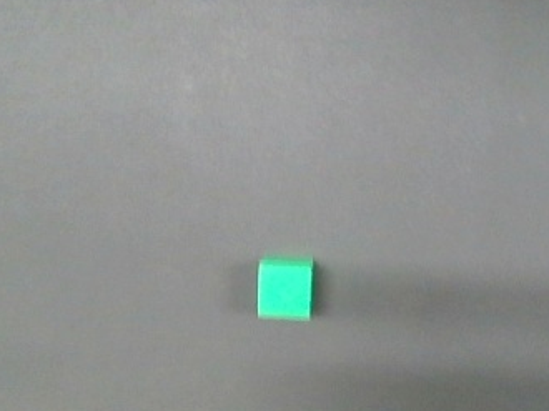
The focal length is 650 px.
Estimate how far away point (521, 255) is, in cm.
45.6
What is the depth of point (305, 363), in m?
0.471
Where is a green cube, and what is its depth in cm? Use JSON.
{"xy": [285, 288], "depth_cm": 44.4}
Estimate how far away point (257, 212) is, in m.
0.456
